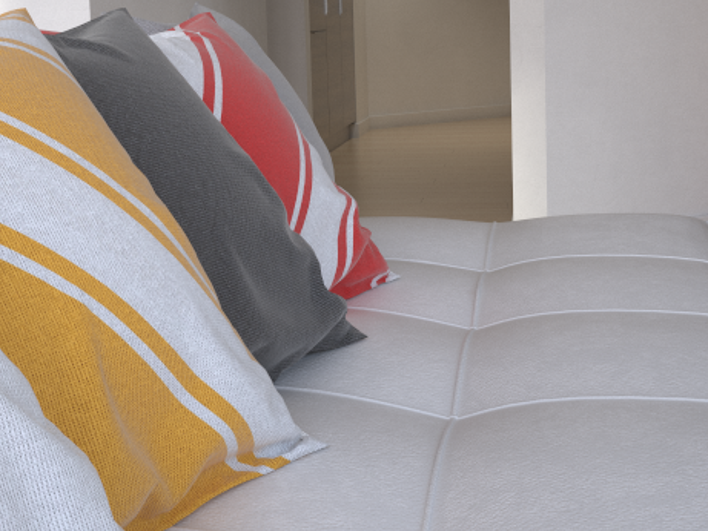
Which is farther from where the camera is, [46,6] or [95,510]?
[46,6]

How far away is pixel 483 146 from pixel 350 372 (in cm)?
702

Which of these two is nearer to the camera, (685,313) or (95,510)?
(95,510)

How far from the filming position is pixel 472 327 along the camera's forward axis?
1.84m

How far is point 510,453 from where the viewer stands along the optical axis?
122 centimetres

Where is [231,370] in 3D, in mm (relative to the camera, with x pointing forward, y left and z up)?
(1100, 99, -85)

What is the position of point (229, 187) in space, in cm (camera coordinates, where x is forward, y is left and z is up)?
(140, 13, 8)

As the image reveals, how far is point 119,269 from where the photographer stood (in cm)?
101

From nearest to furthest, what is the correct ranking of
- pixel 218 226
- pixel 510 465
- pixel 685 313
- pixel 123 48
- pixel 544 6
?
pixel 510 465 → pixel 218 226 → pixel 123 48 → pixel 685 313 → pixel 544 6

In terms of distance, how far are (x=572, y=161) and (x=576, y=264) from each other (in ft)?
7.68

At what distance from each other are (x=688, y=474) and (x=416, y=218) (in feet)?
4.78

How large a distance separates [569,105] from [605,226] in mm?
1979

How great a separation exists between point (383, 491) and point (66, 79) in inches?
17.3

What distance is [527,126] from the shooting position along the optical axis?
171 inches

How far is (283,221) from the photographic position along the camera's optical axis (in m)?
1.48

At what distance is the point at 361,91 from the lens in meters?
9.59

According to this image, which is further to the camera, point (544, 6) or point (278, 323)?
point (544, 6)

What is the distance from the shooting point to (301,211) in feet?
5.74

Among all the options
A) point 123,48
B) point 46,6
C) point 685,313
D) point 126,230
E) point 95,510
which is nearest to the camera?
point 95,510

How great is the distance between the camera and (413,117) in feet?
33.5

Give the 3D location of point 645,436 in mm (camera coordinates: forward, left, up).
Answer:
(1245, -256, -150)

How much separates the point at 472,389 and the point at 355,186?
17.0ft

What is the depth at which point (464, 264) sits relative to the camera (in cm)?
226
